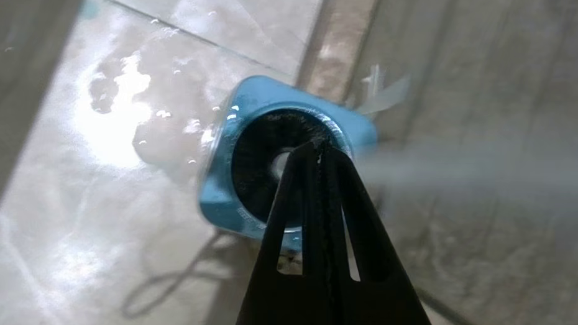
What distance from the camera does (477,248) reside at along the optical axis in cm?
47.4

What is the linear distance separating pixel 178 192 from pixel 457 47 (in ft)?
1.118

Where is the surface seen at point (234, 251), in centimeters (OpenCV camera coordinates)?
(-6.0, 9.7, 43.1)

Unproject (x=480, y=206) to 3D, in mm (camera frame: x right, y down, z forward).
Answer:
(224, 52, 471)

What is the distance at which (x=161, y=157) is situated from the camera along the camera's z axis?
0.401 m

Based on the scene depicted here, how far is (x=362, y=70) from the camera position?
0.388m

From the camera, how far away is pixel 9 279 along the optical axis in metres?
0.373

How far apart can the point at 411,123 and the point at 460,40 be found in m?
0.109

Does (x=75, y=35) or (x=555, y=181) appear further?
(x=555, y=181)

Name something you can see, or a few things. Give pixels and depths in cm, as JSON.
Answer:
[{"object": "blue-and-grey striped holder", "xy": [227, 200], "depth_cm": 24.7}]

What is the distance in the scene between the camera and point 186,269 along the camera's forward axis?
1.371 ft

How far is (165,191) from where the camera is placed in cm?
40.5

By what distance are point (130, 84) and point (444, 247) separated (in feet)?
1.264

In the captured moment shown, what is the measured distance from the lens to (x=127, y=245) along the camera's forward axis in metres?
0.400

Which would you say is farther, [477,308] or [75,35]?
[477,308]

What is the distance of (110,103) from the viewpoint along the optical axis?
1.262ft

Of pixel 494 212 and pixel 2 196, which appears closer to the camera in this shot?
pixel 2 196

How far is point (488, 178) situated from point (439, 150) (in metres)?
0.075
